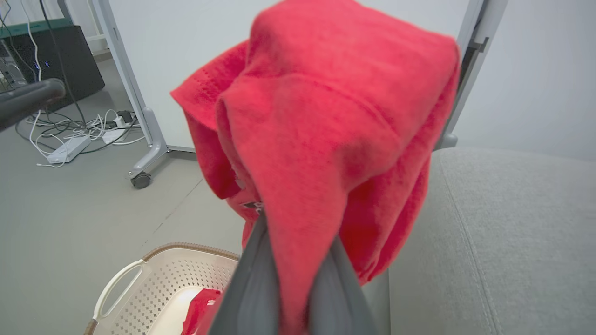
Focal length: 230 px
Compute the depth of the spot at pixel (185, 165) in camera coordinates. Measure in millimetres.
Close to 945 mm.
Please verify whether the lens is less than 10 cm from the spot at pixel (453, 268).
No
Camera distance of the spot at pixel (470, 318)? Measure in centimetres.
21.1 cm.
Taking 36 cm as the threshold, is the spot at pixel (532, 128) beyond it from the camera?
Yes
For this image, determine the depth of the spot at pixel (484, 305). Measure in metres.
Approximately 0.208 m.
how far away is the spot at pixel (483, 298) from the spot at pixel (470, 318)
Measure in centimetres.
Straight line: 2.4 cm.
